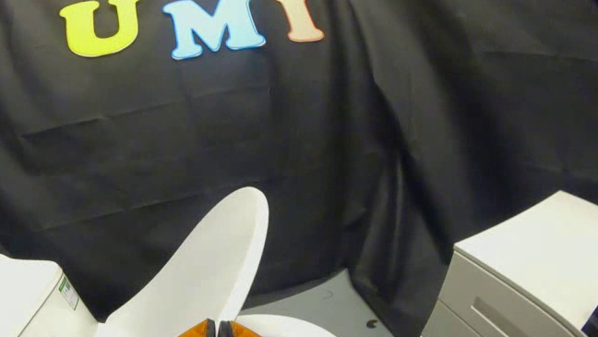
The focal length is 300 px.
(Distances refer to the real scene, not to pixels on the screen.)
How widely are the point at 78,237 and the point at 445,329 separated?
1.21m

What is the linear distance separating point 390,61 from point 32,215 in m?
1.57

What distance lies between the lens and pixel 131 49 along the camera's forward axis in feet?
3.13

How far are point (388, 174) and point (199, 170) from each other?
767 mm

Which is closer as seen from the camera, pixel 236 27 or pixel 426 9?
pixel 426 9

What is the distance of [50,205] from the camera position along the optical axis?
83.2 cm

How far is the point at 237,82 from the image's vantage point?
3.724 feet

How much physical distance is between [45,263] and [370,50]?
1.35 m

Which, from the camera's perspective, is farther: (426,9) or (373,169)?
(373,169)

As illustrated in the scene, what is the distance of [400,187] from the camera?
117.3 cm

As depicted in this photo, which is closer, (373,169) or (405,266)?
(405,266)

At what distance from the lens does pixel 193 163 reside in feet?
3.53

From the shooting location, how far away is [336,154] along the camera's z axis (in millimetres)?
1326

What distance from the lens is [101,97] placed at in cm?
91.2

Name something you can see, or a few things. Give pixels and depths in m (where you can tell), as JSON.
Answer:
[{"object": "tank", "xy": [17, 335], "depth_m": 0.205}, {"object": "pale cabinet", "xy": [496, 331]}, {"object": "toilet lid", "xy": [202, 276]}]

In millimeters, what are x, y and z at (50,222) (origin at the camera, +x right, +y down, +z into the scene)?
(-916, 219, 832)

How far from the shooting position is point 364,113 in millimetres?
1285

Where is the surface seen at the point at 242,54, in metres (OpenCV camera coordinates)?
(-0.203, -0.537, 1.138)
